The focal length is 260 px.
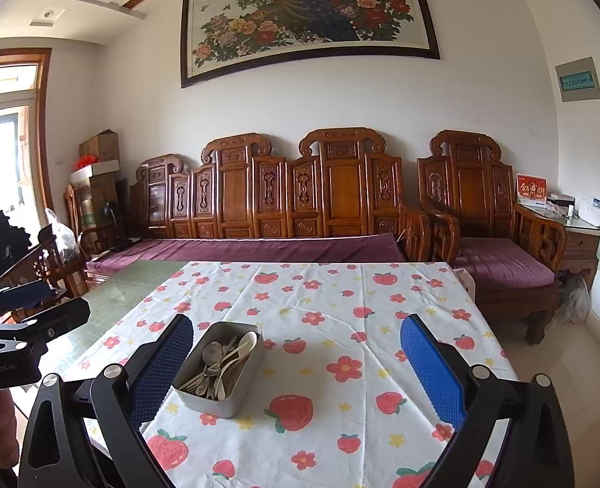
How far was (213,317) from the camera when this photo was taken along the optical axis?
637mm

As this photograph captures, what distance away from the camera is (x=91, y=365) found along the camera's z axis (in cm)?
42.3

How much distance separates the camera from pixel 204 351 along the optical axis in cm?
47.5

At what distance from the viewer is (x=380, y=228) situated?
145.4 centimetres

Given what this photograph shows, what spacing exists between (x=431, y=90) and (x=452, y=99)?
148 millimetres

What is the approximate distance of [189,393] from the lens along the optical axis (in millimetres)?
388

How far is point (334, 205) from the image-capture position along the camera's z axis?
149.5 centimetres

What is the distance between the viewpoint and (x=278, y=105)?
1.468 metres

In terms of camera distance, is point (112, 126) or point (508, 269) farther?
point (112, 126)

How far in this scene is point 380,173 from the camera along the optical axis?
141.4cm

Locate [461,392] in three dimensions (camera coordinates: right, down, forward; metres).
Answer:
(0.052, 0.048, 0.060)

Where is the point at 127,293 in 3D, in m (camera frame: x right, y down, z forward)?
(-0.629, 0.180, 0.775)

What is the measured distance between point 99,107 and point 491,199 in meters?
3.391

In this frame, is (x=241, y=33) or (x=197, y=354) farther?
(x=241, y=33)

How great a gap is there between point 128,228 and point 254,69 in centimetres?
161.8

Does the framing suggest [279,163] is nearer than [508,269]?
No

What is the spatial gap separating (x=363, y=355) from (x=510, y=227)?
4.773 ft
